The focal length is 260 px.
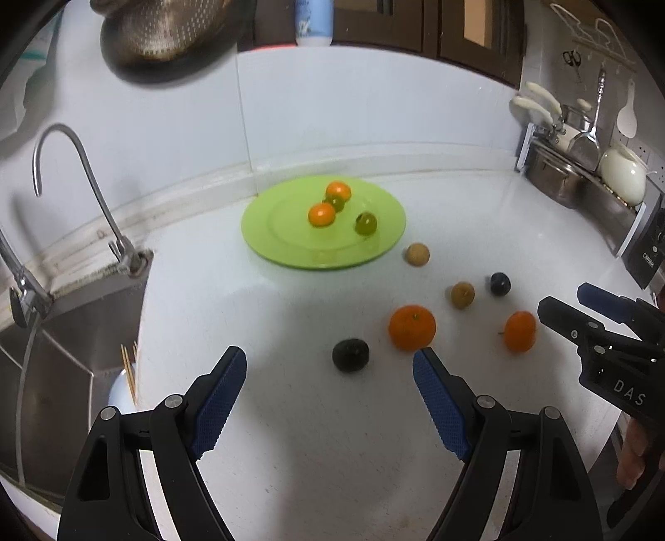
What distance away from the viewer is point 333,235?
31.7 cm

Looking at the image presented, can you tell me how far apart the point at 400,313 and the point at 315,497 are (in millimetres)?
161

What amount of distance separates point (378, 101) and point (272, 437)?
486 mm

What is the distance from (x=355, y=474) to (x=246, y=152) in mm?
430

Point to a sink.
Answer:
(54, 354)

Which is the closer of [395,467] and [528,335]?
[395,467]

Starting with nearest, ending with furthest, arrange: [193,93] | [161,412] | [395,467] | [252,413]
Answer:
1. [161,412]
2. [395,467]
3. [252,413]
4. [193,93]

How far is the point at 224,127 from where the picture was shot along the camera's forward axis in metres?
0.31

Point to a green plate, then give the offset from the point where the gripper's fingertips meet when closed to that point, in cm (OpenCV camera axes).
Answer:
(291, 246), offset (-4.5, -7.9, 16.8)

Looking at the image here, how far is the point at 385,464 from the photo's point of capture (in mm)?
149

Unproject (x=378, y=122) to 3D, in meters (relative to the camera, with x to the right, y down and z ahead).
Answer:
(0.088, -0.286, 0.384)

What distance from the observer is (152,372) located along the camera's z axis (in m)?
0.19

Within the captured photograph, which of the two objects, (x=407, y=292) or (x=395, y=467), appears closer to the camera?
(x=395, y=467)

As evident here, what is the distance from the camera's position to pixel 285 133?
35.3 cm

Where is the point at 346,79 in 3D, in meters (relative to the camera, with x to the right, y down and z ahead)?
(0.027, -0.324, 0.310)

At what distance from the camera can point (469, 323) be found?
9.04 inches

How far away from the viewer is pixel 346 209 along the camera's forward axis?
356mm

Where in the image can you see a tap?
(94, 186)

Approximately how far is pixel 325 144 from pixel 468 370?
0.39m

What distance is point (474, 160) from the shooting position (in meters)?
0.49
